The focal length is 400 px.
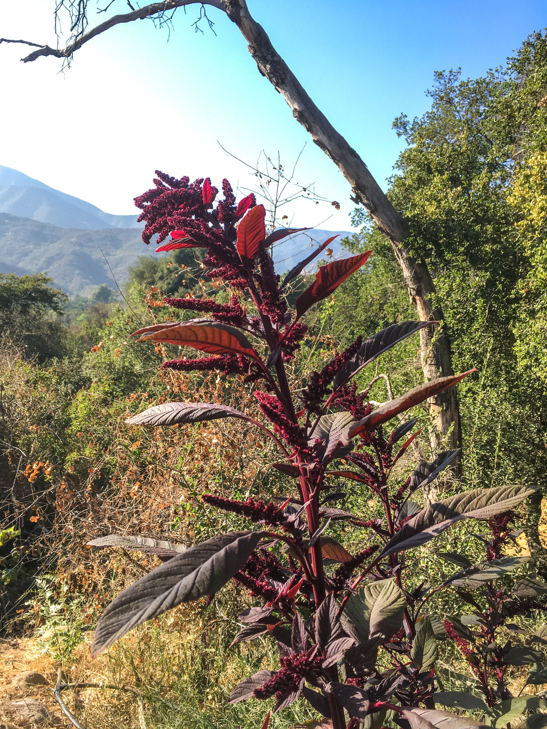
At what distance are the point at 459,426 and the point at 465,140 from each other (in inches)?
387

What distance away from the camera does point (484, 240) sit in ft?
18.5

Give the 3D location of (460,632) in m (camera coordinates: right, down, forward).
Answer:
(0.56, 0.81, 1.21)

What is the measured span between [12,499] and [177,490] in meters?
2.74

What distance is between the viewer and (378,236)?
23.8ft

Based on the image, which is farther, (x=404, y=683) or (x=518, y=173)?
(x=518, y=173)

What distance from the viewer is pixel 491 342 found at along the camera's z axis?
13.5 ft

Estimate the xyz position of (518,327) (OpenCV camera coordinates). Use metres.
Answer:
(2.69, -0.40, 4.41)

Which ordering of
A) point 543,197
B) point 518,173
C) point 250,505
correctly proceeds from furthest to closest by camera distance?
point 518,173
point 543,197
point 250,505

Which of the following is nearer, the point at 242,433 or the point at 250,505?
the point at 250,505

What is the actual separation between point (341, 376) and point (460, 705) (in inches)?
31.6

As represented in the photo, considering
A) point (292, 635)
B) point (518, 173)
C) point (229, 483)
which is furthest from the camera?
point (518, 173)

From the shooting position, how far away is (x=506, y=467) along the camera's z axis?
3.83m

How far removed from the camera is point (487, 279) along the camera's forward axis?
16.0ft

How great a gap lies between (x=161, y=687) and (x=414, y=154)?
10815mm

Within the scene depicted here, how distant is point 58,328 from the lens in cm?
1582

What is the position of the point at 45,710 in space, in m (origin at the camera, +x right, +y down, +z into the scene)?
(-1.39, 2.12, 2.46)

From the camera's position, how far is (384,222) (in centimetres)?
435

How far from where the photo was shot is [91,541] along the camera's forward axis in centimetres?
76

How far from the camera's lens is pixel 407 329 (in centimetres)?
76

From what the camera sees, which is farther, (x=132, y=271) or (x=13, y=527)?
(x=132, y=271)

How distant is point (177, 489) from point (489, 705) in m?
2.52

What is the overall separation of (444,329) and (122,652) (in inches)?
163
